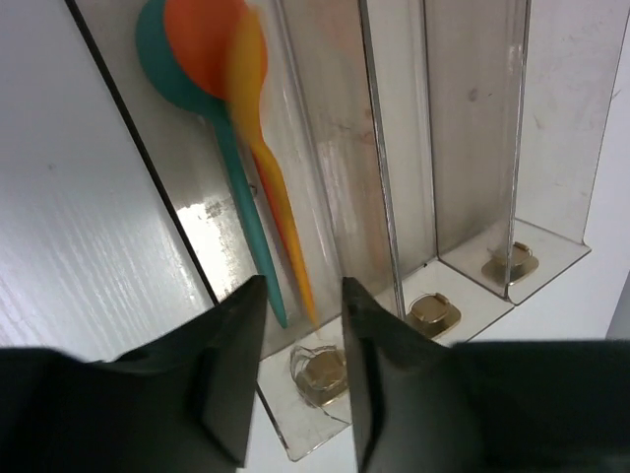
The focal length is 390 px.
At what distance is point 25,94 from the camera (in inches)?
5.34

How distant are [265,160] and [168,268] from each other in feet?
0.24

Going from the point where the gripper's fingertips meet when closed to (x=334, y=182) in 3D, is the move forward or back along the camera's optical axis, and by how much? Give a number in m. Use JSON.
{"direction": "forward", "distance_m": 0.062}

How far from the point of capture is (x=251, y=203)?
0.18 m

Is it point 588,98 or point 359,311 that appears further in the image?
point 588,98

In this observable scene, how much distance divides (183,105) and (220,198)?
0.05 m

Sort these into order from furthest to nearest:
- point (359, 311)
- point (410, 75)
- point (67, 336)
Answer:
point (410, 75) → point (67, 336) → point (359, 311)

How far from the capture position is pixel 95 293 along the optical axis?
0.577 ft

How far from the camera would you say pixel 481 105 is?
0.802 feet

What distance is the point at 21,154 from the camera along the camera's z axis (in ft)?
0.47

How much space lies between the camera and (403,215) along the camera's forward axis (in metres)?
0.25

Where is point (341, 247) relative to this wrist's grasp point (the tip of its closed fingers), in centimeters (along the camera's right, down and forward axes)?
(2.0, -1.3, 8.4)

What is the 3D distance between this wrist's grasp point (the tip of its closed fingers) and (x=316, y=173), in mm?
75

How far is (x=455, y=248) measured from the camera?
288mm

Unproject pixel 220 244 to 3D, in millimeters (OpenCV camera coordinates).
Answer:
(-49, 2, 193)

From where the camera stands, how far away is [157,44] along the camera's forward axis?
13.8 cm

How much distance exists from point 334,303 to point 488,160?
14.7 centimetres

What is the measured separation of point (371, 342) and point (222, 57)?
11.6 cm

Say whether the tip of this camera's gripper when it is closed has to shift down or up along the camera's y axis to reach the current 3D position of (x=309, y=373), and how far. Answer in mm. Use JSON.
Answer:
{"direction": "down", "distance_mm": 59}

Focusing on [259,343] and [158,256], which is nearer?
[259,343]

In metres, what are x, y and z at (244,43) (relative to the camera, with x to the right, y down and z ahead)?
(-0.027, -0.073, 0.142)

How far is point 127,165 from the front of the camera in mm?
160

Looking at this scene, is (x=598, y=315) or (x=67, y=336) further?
(x=598, y=315)

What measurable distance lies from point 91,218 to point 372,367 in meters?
0.14

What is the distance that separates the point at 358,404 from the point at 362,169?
0.490 ft

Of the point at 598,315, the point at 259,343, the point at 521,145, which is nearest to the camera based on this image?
the point at 259,343

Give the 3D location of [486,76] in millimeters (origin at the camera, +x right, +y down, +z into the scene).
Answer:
(105, -102, 236)
